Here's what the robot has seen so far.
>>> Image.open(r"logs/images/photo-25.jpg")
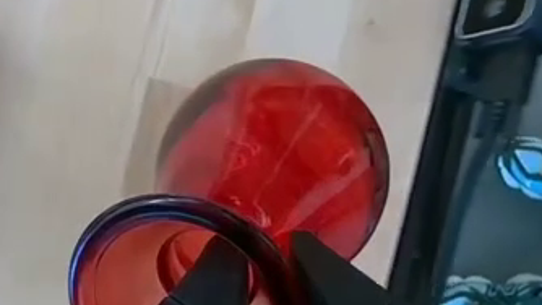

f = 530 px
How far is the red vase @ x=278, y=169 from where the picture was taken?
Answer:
12.0 cm.
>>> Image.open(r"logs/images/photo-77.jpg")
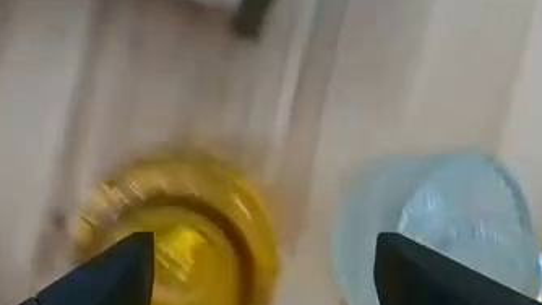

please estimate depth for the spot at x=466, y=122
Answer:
22.7 cm.
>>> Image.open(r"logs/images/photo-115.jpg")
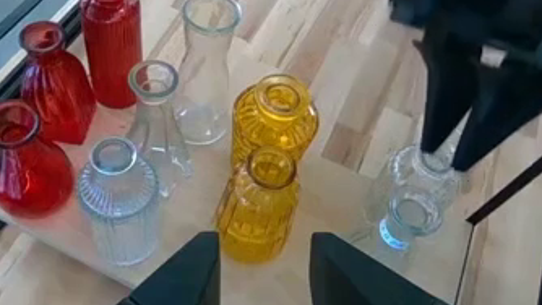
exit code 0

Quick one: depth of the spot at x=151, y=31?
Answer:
64.0 cm.
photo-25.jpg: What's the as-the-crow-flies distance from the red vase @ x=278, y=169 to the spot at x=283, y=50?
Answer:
13.6 cm.
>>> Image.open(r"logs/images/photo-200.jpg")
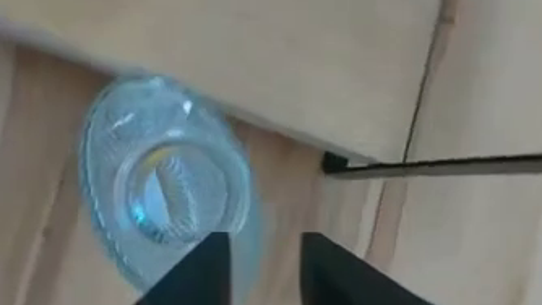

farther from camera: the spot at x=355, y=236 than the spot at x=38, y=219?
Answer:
Yes.
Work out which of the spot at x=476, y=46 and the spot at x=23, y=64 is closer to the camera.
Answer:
The spot at x=23, y=64.
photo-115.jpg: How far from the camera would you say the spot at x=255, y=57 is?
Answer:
64.5 cm.
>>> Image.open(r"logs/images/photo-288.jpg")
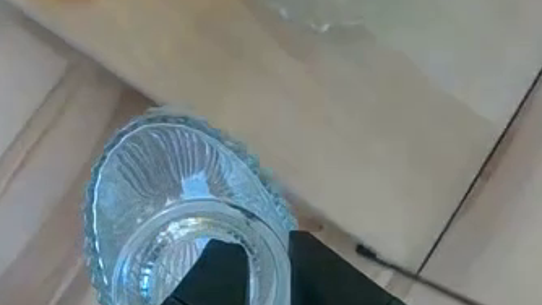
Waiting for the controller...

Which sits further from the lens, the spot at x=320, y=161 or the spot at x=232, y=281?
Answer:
The spot at x=320, y=161.
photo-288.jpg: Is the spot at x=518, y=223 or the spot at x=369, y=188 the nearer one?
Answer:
The spot at x=369, y=188.
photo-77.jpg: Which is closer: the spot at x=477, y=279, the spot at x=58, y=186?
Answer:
The spot at x=477, y=279.
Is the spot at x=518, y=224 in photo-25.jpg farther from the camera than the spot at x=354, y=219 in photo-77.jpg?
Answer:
Yes.
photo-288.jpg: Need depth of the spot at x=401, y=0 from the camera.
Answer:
22.3 cm.
